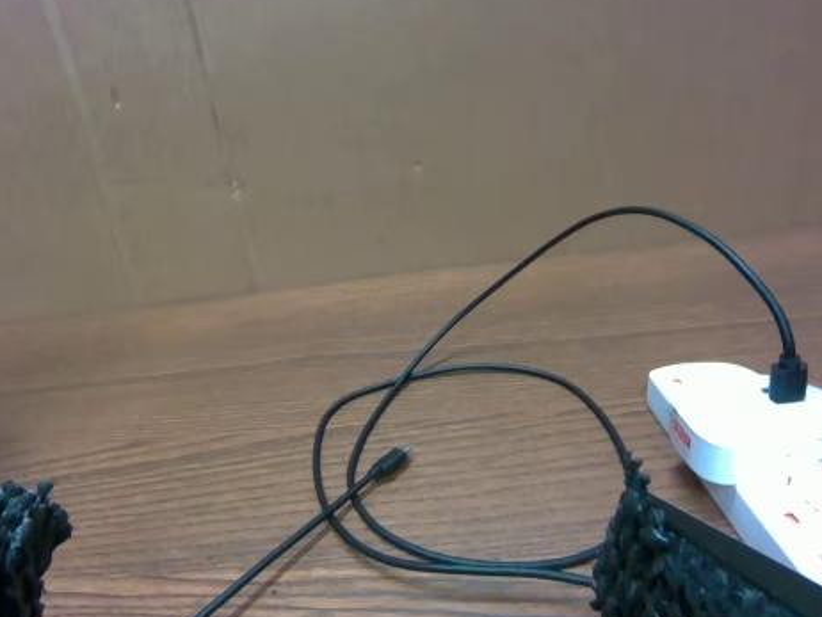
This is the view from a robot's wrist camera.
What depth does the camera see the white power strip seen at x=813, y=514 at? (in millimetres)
254 millimeters
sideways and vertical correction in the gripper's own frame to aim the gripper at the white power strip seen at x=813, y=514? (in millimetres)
213 millimeters to the right, then 120 millimeters down
